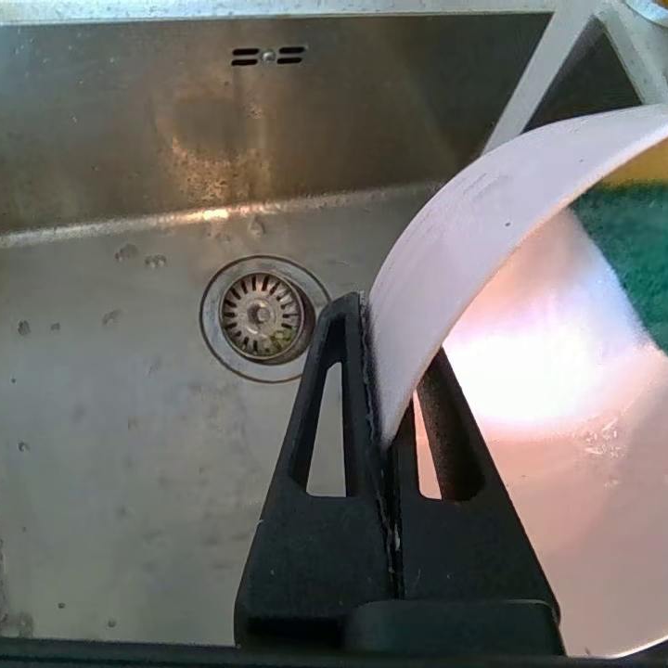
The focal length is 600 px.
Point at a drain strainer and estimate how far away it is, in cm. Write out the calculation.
Pixel: (266, 298)
Endpoints: (237, 372), (281, 258)
Span in pixels = sqrt((281 - 237)**2 + (372 - 258)**2) = 122 px
True span ~ 11.2 cm
Distance from the camera = focal length * true span / span in pixels = 600 * 11.2 / 122 = 55.1 cm
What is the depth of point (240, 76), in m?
0.394
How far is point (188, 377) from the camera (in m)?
0.499
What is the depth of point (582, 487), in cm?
18.2
